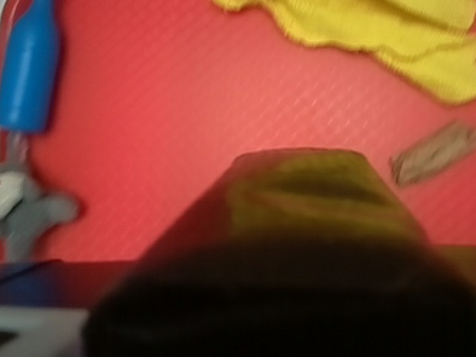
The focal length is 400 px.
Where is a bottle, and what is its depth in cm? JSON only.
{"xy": [28, 78], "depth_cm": 25.1}
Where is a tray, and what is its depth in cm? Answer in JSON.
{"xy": [175, 86], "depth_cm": 26.9}
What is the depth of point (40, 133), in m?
0.27
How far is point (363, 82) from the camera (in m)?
0.27
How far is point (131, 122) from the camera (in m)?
0.27
